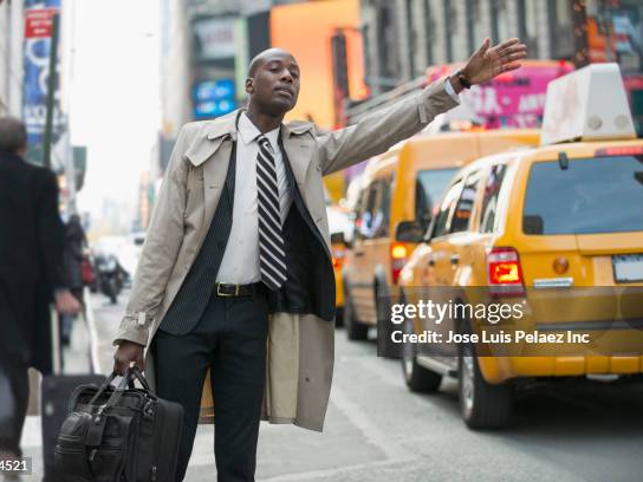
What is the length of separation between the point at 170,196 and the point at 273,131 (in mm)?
467

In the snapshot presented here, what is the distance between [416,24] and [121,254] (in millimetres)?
25169

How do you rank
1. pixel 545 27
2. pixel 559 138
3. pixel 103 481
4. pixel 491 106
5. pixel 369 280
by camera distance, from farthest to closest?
1. pixel 545 27
2. pixel 491 106
3. pixel 369 280
4. pixel 559 138
5. pixel 103 481

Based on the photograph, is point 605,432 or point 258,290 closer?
point 258,290

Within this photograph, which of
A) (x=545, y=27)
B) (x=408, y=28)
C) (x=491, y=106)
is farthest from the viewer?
(x=408, y=28)

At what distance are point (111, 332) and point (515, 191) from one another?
535 inches

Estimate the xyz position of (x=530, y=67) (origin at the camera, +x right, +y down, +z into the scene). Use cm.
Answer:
(342, -284, 2126)

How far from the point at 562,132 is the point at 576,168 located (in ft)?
4.78

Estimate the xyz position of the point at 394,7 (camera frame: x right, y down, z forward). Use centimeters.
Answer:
(311, -999, 5543)

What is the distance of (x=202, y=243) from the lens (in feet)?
14.9

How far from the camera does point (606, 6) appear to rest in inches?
1046

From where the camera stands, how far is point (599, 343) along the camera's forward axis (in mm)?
7207

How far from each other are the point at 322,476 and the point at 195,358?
2729 millimetres

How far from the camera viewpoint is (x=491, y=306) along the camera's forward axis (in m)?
7.27

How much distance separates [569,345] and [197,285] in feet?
11.5

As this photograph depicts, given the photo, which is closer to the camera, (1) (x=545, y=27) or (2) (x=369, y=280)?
(2) (x=369, y=280)

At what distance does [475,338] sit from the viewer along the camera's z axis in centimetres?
707

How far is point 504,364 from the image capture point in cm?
766

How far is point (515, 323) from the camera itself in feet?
24.1

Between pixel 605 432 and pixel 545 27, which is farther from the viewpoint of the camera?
pixel 545 27

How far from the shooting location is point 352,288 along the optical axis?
16.5 m

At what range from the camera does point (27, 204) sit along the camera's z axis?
6216 mm

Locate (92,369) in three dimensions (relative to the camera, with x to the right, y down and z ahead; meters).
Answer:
(-2.28, 1.28, 12.90)
